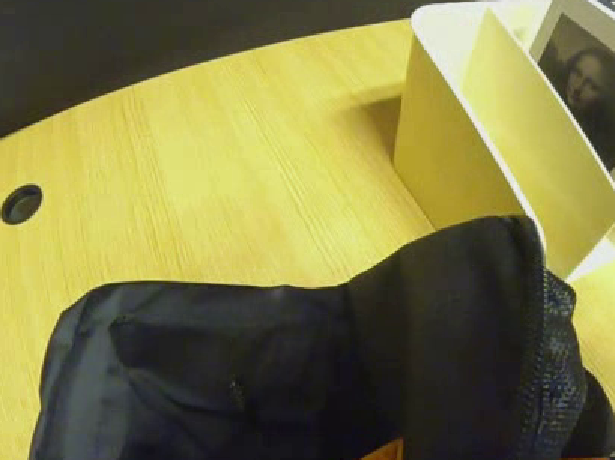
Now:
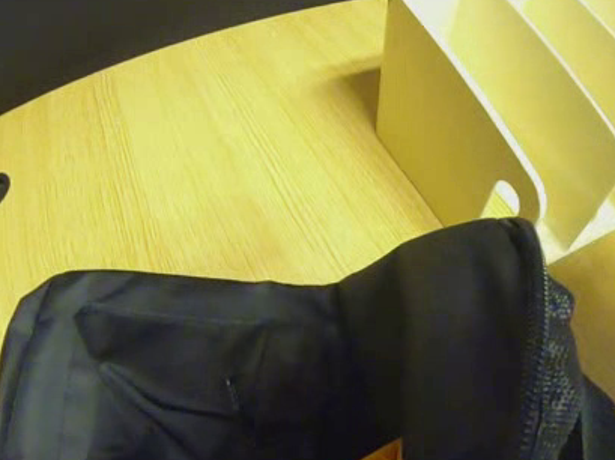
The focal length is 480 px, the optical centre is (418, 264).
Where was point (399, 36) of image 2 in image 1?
[419, 72]
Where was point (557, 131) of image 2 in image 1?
[559, 170]
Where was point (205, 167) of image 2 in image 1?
[232, 189]
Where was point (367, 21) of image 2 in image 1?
[389, 51]
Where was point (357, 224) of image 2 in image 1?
[373, 250]
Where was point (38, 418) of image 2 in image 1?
[78, 419]
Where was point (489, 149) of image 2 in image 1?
[497, 184]
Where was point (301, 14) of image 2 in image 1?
[323, 39]
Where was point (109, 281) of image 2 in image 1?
[141, 292]
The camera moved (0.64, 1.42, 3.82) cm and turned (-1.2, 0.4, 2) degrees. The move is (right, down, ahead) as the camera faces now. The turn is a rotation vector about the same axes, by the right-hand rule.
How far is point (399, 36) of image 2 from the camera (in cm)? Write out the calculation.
Match in image 1: (419, 72)
Lens distortion: too large to triangulate
Estimated depth ≈ 32.9 cm
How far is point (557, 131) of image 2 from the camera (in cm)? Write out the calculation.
Match in image 1: (559, 170)
Lens distortion: too large to triangulate
Estimated depth ≈ 35.0 cm
